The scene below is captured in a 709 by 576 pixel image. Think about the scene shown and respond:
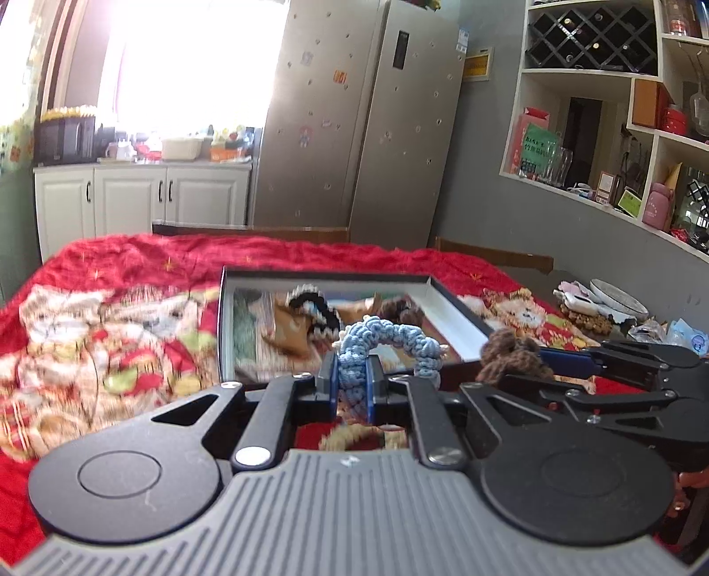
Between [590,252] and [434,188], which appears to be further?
[434,188]

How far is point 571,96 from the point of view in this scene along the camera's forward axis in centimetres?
110.9

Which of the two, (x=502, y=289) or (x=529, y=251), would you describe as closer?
(x=502, y=289)

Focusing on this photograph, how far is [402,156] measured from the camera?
1486 millimetres

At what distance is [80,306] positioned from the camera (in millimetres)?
317

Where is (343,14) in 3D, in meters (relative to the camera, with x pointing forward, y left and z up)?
(1.092, 0.032, 1.168)

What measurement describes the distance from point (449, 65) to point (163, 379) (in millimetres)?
1727

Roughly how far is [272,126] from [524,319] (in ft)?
3.928

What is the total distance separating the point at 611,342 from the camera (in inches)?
7.41

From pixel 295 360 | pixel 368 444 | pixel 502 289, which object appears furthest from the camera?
pixel 502 289

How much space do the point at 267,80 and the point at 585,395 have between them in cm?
157.9

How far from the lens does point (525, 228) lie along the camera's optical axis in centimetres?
121.3

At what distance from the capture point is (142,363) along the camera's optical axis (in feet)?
0.887

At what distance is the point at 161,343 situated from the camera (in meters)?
0.308

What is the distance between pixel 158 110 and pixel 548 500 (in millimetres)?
2345

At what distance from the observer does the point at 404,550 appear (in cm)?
3.6

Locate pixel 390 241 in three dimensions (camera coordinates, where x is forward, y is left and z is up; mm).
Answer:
(1655, -198, 202)

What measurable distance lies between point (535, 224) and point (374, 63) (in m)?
0.983

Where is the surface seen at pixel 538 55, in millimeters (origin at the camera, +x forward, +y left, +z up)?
(1022, -829, 998)

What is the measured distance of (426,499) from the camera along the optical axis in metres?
0.047

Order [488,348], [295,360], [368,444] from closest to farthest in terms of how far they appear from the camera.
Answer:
[488,348]
[368,444]
[295,360]

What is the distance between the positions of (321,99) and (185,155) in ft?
2.776
